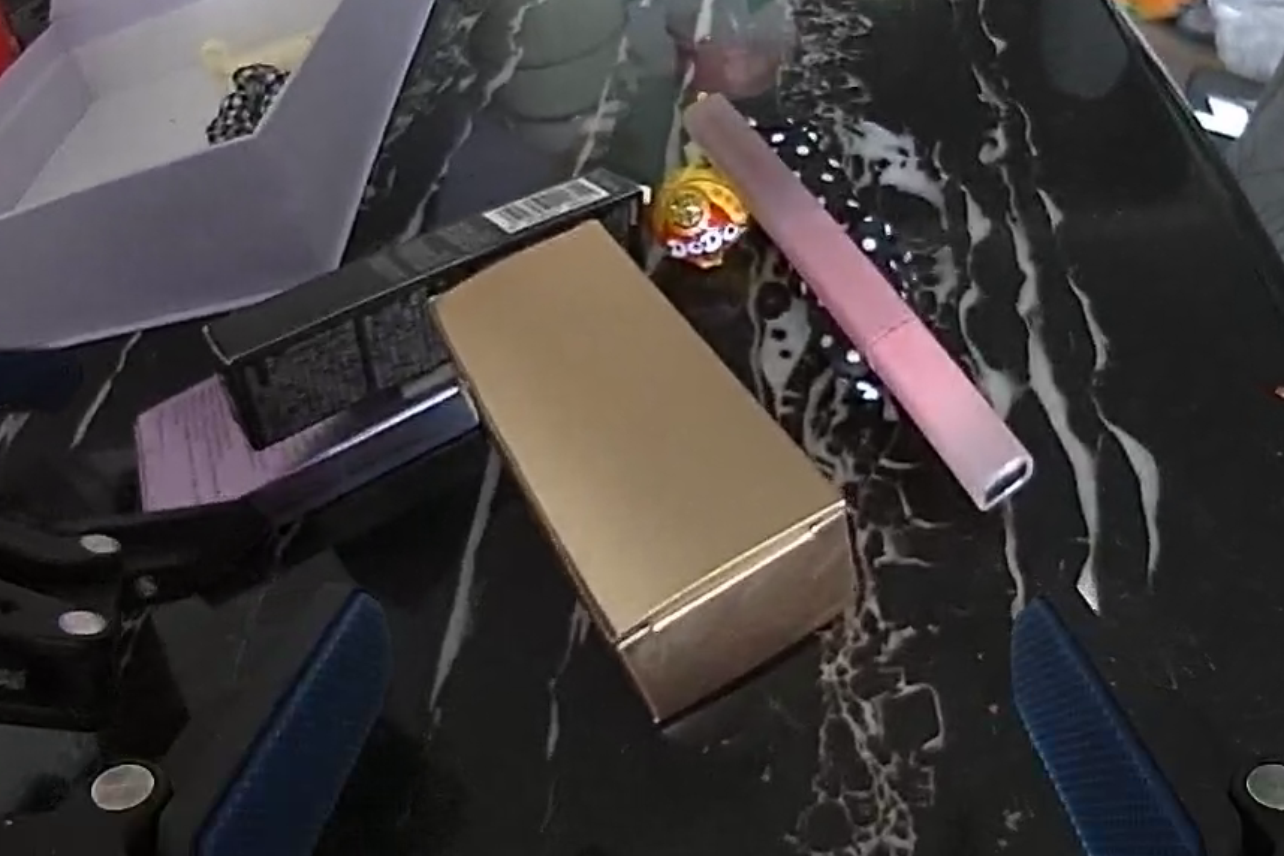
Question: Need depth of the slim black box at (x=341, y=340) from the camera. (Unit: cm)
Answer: The camera is 19.4 centimetres from the slim black box at (x=341, y=340).

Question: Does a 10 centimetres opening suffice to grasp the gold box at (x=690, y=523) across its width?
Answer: Yes.

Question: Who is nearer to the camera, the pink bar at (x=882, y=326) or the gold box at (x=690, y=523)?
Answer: The gold box is in front.

